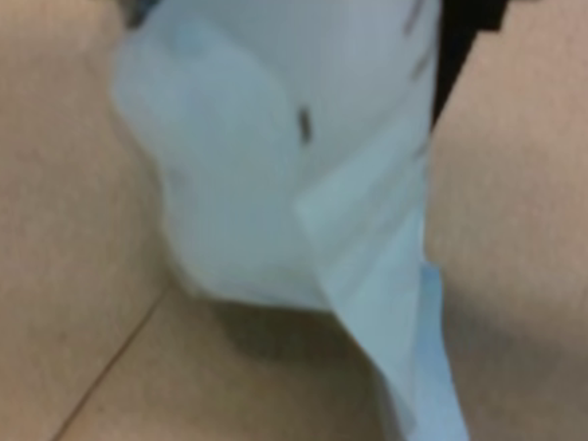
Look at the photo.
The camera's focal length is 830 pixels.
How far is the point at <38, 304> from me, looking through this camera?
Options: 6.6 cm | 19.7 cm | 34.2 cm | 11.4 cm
11.4 cm
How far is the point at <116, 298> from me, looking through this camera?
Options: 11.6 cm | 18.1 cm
11.6 cm
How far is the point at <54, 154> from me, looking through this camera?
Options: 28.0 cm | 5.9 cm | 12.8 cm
12.8 cm
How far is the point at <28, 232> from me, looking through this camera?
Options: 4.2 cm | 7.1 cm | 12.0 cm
12.0 cm
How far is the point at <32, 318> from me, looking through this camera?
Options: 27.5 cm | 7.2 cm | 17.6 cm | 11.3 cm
11.3 cm
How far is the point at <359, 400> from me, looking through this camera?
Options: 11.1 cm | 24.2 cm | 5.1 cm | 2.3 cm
11.1 cm
